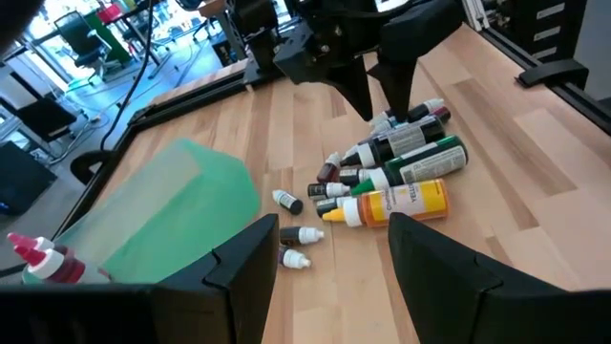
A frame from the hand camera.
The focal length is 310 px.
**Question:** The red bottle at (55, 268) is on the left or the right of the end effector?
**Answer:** left

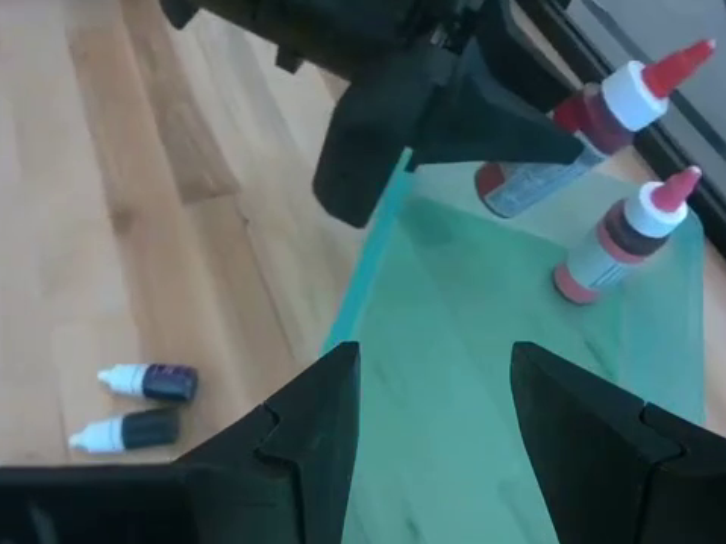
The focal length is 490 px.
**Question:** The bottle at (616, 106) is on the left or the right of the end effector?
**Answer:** right

